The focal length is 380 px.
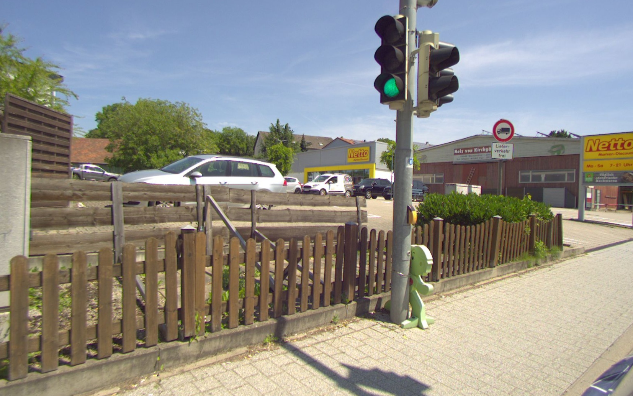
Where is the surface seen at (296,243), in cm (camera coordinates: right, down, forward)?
(-34, 70, 613)

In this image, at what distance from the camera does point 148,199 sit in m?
4.61

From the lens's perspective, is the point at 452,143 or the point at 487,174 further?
the point at 452,143

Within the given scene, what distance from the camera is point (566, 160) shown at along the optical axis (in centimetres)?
3936

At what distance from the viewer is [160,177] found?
8.35m

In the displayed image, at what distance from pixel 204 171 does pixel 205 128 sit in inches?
2484

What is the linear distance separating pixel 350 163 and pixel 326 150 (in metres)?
5.61

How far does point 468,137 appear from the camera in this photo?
46.5 metres

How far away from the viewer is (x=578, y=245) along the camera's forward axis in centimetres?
1127

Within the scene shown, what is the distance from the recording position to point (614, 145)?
20785 mm

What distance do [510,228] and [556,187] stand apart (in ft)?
127

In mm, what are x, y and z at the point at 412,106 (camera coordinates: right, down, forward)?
(1008, -926, 4075)

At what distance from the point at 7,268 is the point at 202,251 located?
6.75 feet

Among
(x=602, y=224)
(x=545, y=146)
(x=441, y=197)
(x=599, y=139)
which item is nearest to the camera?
(x=441, y=197)

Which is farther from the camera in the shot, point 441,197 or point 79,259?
point 441,197

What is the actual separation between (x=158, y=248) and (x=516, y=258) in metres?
6.28

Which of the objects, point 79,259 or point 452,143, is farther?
point 452,143

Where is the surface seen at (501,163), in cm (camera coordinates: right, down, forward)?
(2074, -368, 4386)

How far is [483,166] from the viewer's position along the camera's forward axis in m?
45.4

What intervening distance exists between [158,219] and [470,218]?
5.96 m

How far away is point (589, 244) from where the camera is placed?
11.7 m

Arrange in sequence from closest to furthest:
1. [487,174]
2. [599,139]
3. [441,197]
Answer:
1. [441,197]
2. [599,139]
3. [487,174]

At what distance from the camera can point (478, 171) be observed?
45.8 metres
